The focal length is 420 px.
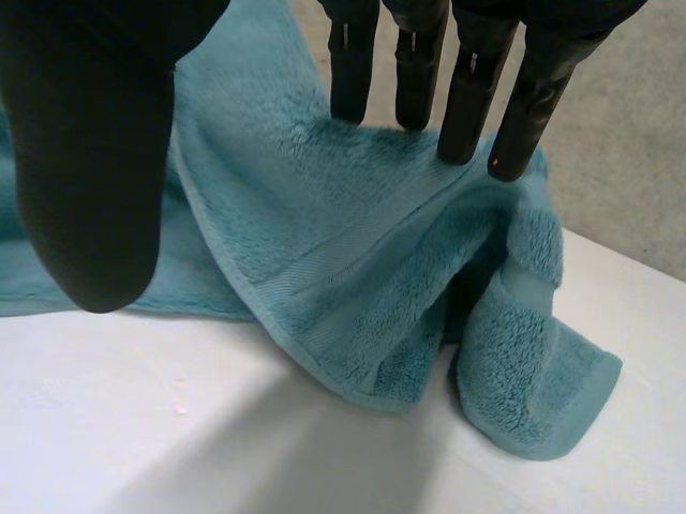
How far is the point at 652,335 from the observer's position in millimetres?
469

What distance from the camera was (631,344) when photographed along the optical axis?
44.8 cm

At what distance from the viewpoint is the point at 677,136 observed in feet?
1.818

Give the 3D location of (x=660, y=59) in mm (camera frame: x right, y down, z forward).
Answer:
(415, -251, 540)

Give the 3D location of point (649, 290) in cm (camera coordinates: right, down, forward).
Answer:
(41.0, 4.9, 55.3)

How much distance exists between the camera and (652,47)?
1.775ft

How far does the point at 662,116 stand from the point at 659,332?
291mm

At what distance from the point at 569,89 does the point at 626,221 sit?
0.208 metres

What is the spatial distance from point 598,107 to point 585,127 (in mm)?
30

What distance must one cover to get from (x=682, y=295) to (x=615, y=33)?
36.1cm

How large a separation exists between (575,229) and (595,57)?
0.803 feet

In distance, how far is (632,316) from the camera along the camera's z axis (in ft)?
1.623

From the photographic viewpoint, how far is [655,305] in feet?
1.721

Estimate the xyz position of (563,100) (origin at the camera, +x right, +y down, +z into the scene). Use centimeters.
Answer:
(32.5, -22.3, 60.7)

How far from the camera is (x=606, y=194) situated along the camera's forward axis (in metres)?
0.615

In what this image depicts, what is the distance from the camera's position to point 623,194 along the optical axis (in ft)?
1.982

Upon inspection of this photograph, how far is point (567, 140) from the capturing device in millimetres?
619
